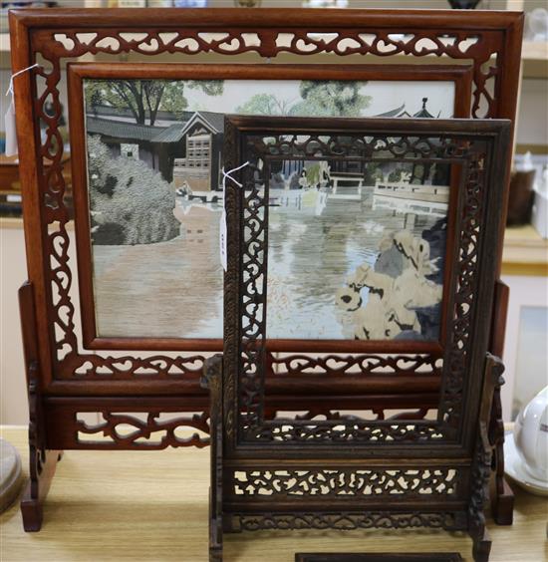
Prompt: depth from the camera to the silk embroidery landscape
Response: About 1.20m

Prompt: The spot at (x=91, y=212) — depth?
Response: About 1.21m

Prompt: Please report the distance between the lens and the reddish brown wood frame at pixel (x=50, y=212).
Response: About 1.20m

